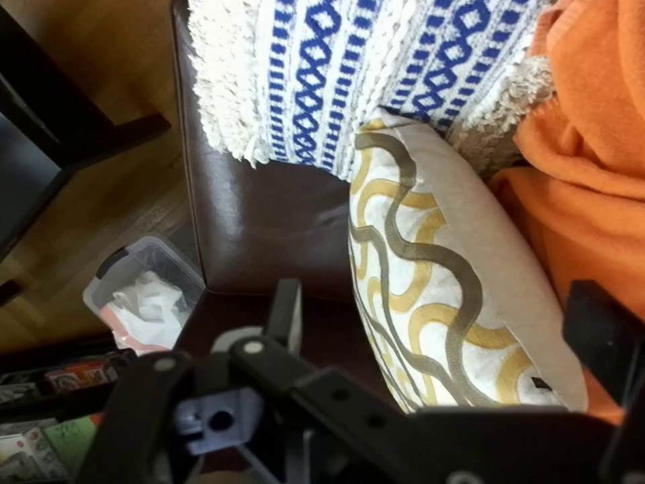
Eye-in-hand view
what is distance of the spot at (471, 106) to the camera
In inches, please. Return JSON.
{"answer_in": 24.0}
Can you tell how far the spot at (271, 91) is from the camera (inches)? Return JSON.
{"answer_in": 25.3}
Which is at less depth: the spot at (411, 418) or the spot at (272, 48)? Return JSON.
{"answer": "spot at (411, 418)"}
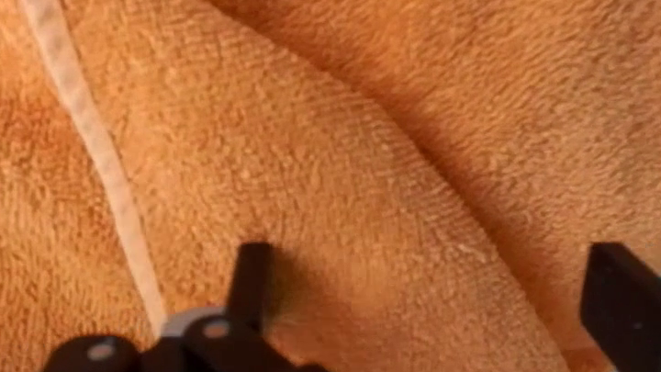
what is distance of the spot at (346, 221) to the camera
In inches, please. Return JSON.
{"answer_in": 6.3}
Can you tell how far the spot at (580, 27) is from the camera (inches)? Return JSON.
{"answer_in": 6.8}
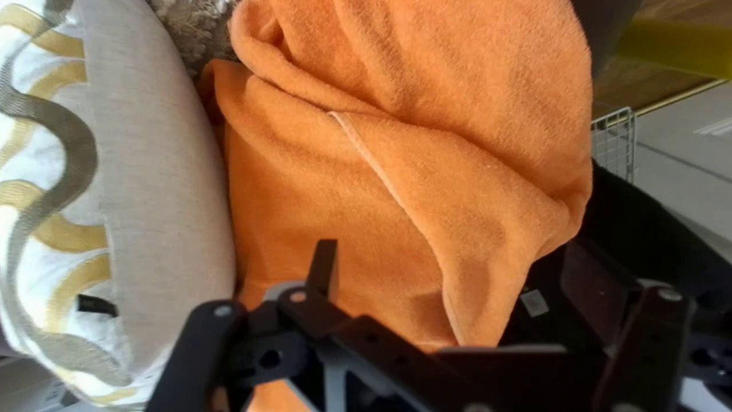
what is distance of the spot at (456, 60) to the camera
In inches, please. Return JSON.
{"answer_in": 12.9}
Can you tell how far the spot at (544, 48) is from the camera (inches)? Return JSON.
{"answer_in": 12.3}
